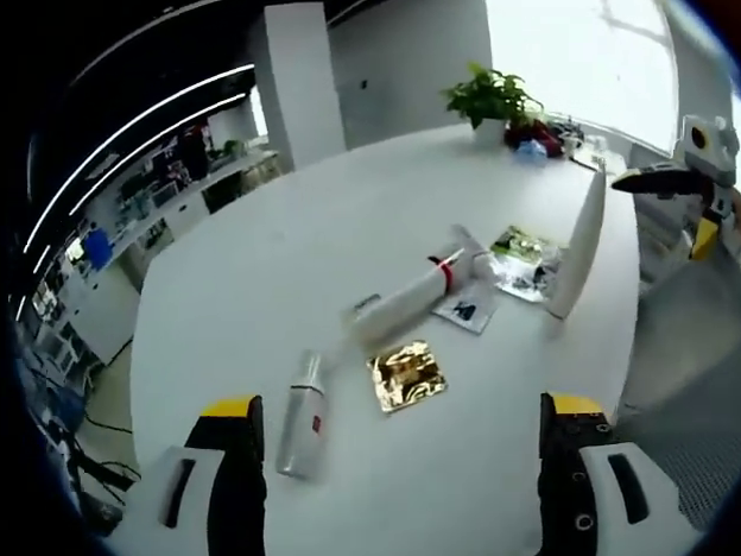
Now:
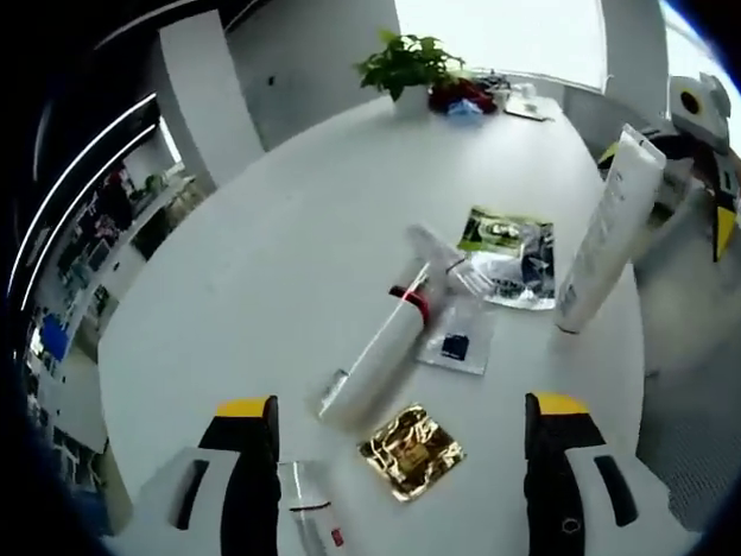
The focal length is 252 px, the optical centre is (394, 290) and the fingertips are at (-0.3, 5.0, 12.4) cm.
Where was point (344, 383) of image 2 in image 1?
[376, 307]
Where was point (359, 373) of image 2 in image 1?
[388, 304]
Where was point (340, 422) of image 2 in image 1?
[359, 335]
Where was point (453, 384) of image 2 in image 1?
[455, 335]
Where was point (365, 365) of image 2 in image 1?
[394, 298]
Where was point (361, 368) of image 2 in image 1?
[392, 301]
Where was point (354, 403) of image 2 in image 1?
[376, 325]
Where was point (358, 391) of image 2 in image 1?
[382, 317]
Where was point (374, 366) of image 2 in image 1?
[400, 301]
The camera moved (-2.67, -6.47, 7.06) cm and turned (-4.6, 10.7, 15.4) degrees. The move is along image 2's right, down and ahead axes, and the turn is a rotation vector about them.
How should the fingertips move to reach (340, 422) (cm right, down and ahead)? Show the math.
Same point in image 1: (359, 335)
Lens distortion: too large to triangulate
Depth by eye ≈ 17.0 cm
Right of the camera ≈ -4.1 cm
Down from the camera ≈ 10.0 cm
From the fingertips = (right, down, depth) - fingertips = (-4.1, 10.0, 17.0) - (-0.3, 5.0, 12.4) = (-3.8, 5.0, 4.6) cm
Would the fingertips close on that exact spot? no
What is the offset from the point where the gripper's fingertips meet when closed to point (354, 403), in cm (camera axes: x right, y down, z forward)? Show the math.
Same point in image 1: (376, 325)
Lens distortion: too large to triangulate
Depth by eye ≈ 17.7 cm
Right of the camera ≈ -3.0 cm
Down from the camera ≈ 8.6 cm
From the fingertips = (right, down, depth) - fingertips = (-3.0, 8.6, 17.7) - (-0.3, 5.0, 12.4) = (-2.7, 3.6, 5.3) cm
Would the fingertips close on that exact spot? no
